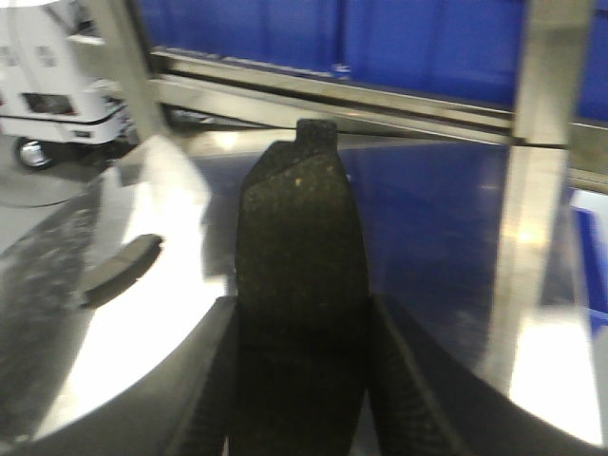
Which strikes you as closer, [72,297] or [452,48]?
[72,297]

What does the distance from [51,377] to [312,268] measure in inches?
15.01

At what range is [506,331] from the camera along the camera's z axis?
1.255ft

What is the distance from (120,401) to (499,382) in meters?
0.34

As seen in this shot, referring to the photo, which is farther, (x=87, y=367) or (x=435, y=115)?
(x=435, y=115)

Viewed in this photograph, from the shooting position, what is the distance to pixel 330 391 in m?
0.12

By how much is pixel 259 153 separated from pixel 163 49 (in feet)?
1.06

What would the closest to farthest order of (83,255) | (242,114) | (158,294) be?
(158,294)
(83,255)
(242,114)

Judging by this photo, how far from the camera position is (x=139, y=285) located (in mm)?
478

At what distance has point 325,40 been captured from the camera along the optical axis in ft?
2.58

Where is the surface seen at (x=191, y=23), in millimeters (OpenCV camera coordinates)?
(-203, -344, 855)

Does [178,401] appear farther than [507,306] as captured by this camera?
No

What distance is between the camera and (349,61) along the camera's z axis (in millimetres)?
751

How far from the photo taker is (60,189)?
1.94 meters

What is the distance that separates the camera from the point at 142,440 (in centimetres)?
6.2

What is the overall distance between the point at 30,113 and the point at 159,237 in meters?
1.59

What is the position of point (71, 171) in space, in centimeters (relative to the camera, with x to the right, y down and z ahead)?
(-101.0, -18.3, 206.2)

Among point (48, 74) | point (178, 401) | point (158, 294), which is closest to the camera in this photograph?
point (178, 401)

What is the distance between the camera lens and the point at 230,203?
580mm

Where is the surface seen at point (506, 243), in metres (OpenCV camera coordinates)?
(0.203, 0.030, 0.472)

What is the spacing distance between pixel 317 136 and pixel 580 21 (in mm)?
540

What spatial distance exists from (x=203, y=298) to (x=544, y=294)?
308 millimetres

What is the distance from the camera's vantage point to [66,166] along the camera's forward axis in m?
2.11
